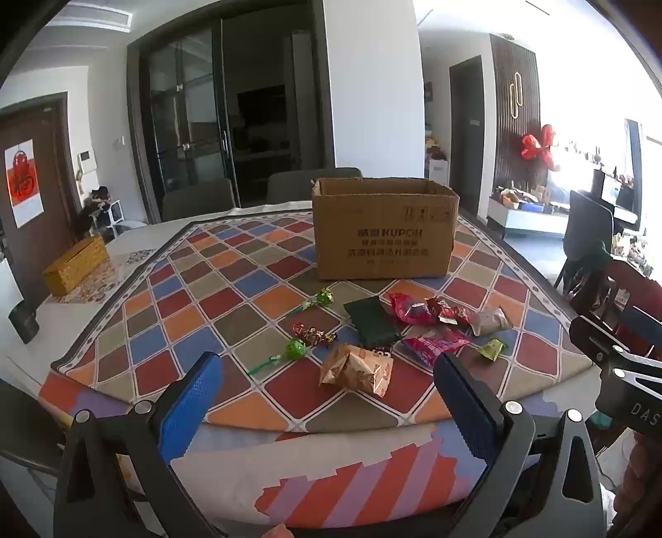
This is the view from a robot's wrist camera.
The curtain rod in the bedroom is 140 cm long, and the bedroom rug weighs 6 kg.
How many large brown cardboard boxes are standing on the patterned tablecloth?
One
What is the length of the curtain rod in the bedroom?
140 cm
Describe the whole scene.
A table with a colorful patterned cloth stands in a bright room, with a cardboard box and several shiny wrapped items on it. Black gripper parts reach in from the bottom of the view. Chairs, doors and a cluttered area with red balloons can be seen in the background.
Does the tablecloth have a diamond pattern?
Yes, it does.
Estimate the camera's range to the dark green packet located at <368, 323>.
approx. 31.9cm
